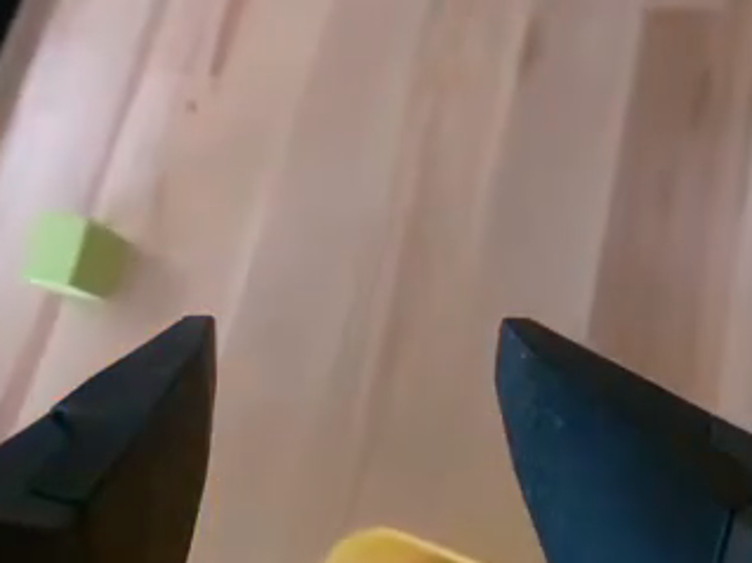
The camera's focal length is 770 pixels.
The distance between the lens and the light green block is 33 centimetres.
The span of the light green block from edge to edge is 5 centimetres.
